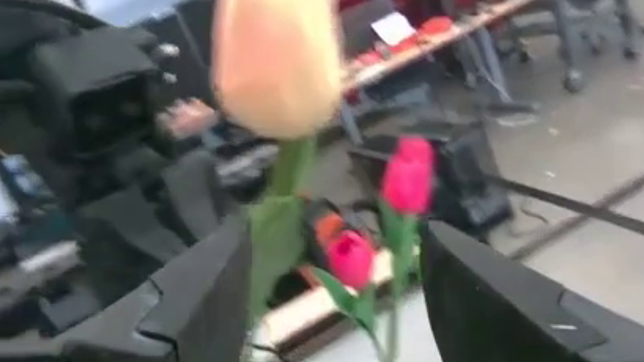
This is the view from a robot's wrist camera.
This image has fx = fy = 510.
The segment joining the spot at (636, 265) and the stem at pixel (277, 235) has a length of 2.1 m.
The picture puts the spot at (118, 7) at a depth of 4.4 m.
The depth of the spot at (422, 46) is 3.3 m.
The camera is separated from the spot at (562, 255) by 2.1 m.
Looking at the stem at pixel (277, 235) and the spot at (636, 265), the one further back is the spot at (636, 265).
A string stretched from the spot at (211, 177) to the spot at (422, 46) would measure 3.2 m.
From the viewpoint of this photo, the spot at (22, 41) is 0.2 m away.
The segment joining the spot at (22, 41) and the spot at (594, 268) has a length of 2.1 m.
